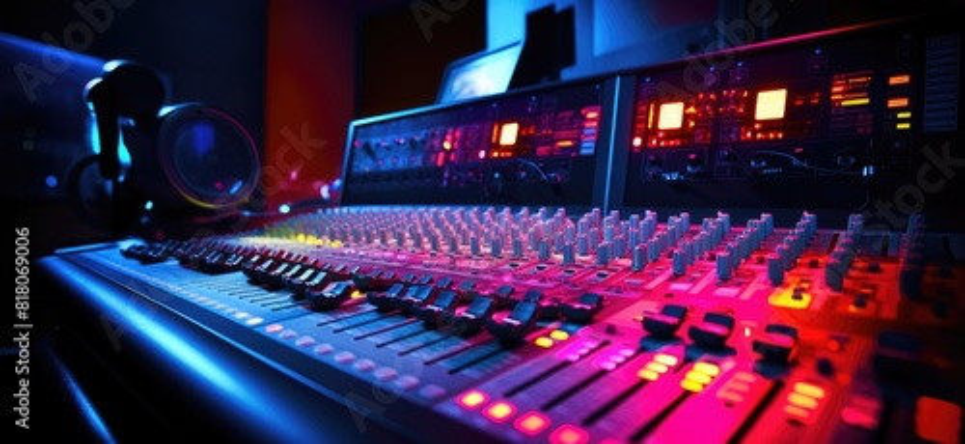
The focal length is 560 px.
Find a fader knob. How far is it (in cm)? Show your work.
Position in the image: (516, 323)
Edge pixels: (493, 334), (539, 309)
Size in the image = √((539 - 493)² + (334 - 309)²) = 52 px
True size ≈ 2.4 cm
Depth = focal length · true size / size in the image = 560 · 2.4 / 52 = 25.8 cm
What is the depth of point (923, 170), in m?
0.368
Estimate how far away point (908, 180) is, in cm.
37.1
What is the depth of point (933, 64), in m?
0.374
